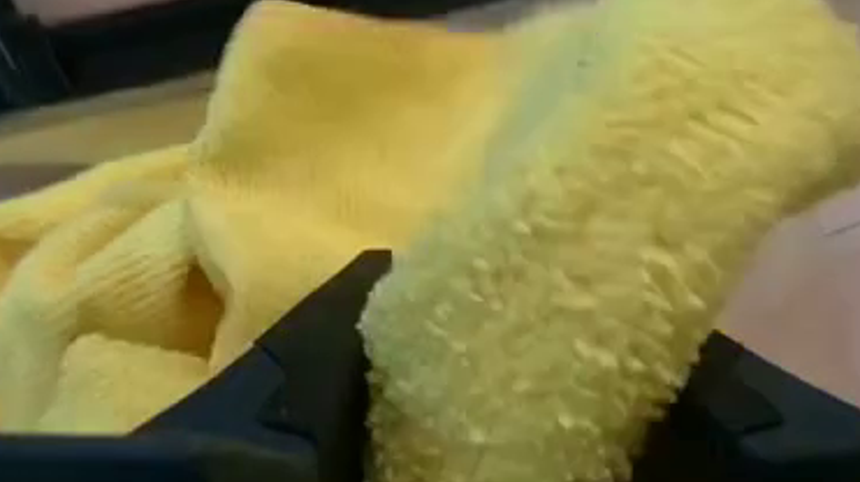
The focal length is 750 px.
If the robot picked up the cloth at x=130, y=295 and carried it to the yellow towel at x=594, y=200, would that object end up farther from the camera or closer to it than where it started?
closer
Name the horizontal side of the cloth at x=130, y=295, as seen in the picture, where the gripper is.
right
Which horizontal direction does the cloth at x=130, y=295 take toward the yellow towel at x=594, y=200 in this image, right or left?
right
